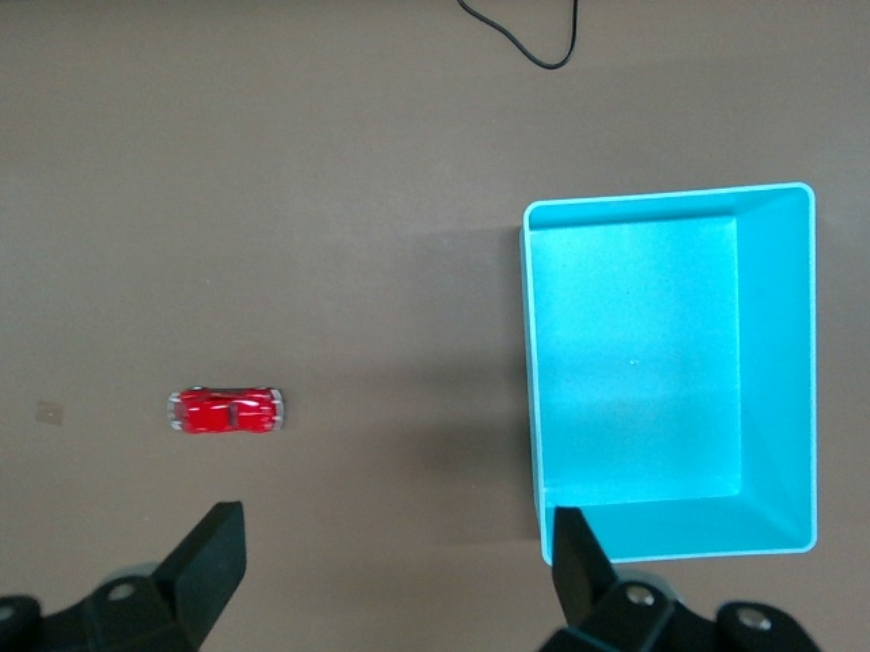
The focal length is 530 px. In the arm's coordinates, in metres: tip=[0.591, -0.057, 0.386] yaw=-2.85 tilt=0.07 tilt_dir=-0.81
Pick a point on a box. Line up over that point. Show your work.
Box: pixel (802, 367)
Going straight down, the gripper lands at: (436, 365)
Error right in the picture ≈ 0.319 m
Error up in the picture ≈ 0.008 m
Picture right, in the arm's axes = (cos(yaw), sin(yaw)) = (cos(-2.85), sin(-2.85)) = (-0.958, -0.287)
Picture up, in the arm's axes = (-sin(yaw), cos(yaw)) = (0.287, -0.958)
Move = error right × picture right + error up × picture up = 0.319 × (-0.958, -0.287) + 0.008 × (0.287, -0.958) = (-0.303, -0.099) m
Target = tip + move = (0.591, -0.057) + (-0.303, -0.099) = (0.288, -0.156) m
Distance to move = √((-0.303)² + (-0.099)²) = 0.319 m
Lined up already (within 0.02 m)? 0.319 ≥ 0.02, so no
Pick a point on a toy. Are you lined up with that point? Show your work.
Toy: pixel (226, 410)
Going straight down, the gripper lands at: (436, 365)
Error right in the picture ≈ -0.213 m
Error up in the picture ≈ -0.042 m
Picture right, in the arm's axes = (cos(yaw), sin(yaw)) = (cos(-2.85), sin(-2.85)) = (-0.958, -0.287)
Picture up, in the arm's axes = (-sin(yaw), cos(yaw)) = (0.287, -0.958)
Move = error right × picture right + error up × picture up = -0.213 × (-0.958, -0.287) + (-0.042) × (0.287, -0.958) = (0.192, 0.101) m
Target = tip + move = (0.591, -0.057) + (0.192, 0.101) = (0.783, 0.044) m
Distance to move = √(0.192² + 0.101²) = 0.217 m
Lined up (within 0.02 m)? 0.217 ≥ 0.02, so no
